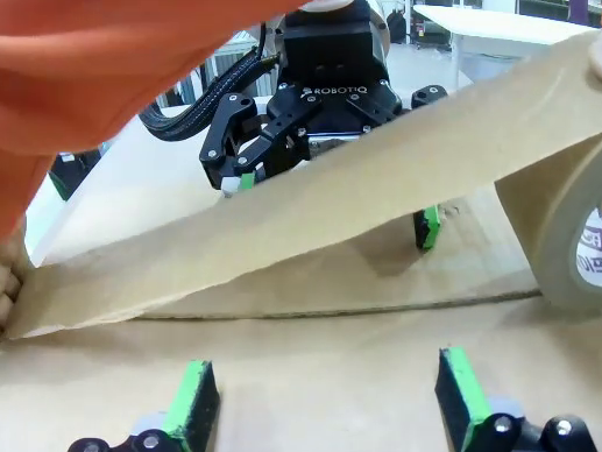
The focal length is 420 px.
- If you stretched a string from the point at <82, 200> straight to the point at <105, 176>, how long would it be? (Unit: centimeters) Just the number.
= 6.0
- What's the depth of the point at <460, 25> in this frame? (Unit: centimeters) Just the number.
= 125.5
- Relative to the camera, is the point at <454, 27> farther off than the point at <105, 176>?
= yes
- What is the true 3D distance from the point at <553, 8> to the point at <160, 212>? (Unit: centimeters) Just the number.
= 607.4
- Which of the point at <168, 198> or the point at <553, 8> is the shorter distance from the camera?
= point at <168, 198>
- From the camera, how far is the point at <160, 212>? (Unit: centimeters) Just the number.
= 44.6
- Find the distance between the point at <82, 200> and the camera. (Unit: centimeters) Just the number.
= 48.8
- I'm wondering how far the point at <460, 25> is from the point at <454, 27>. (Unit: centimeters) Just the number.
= 5.9
